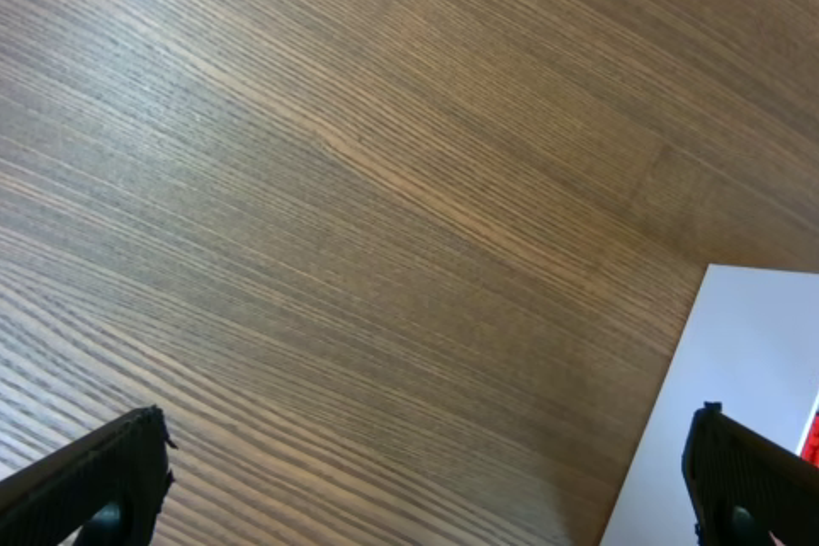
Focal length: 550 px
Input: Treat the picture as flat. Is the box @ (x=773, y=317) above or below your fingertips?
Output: above
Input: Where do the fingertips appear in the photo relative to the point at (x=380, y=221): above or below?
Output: below
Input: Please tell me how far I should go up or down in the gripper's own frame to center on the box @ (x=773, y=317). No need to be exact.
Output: down by 7 cm
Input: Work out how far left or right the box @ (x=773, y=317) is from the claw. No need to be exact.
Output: right by 16 cm
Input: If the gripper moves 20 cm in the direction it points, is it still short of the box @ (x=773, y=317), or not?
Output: no
